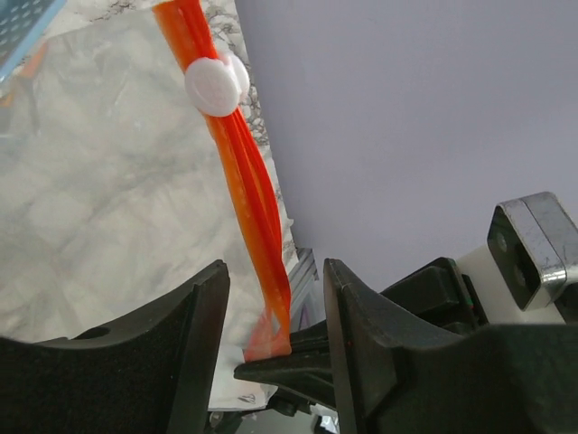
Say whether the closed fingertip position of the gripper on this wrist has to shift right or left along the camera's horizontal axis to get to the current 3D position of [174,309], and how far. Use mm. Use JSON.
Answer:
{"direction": "left", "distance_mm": 22}

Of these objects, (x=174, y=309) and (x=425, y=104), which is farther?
(x=425, y=104)

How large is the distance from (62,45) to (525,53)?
1.783ft

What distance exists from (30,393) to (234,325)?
1.882 ft

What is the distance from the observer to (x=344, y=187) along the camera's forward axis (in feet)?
2.24

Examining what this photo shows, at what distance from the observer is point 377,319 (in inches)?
3.23

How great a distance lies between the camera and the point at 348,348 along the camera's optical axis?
95mm

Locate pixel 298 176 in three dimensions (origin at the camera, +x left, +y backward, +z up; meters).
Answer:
(-0.012, -0.716, 0.091)

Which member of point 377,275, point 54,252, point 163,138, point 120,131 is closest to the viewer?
point 54,252

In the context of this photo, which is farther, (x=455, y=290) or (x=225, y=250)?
(x=225, y=250)

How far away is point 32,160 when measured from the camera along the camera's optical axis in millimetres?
317

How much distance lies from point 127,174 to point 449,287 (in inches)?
14.15

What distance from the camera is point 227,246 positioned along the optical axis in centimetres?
56.6

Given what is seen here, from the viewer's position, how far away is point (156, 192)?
1.444 feet

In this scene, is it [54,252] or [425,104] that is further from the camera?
[425,104]

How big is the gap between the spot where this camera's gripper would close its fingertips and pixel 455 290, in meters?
0.10

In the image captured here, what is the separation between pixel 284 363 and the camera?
0.623 feet

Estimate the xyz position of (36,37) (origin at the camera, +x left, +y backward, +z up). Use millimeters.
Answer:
(176, -240, 126)

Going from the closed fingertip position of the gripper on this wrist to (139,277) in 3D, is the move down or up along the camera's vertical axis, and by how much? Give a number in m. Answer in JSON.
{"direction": "down", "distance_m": 0.048}

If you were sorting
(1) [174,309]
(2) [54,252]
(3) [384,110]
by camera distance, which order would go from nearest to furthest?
(1) [174,309] < (2) [54,252] < (3) [384,110]

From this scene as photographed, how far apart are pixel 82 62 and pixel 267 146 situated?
0.35 metres

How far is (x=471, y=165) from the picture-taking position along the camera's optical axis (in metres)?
0.56

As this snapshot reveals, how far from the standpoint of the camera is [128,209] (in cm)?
40.7

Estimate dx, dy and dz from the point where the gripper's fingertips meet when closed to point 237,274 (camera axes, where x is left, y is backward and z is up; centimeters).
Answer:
(8.4, -44.5, -6.9)

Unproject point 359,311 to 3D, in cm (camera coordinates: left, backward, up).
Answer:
(-1.7, -8.8, -2.2)

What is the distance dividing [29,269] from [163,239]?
0.15 m

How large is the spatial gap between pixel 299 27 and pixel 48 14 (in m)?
0.41
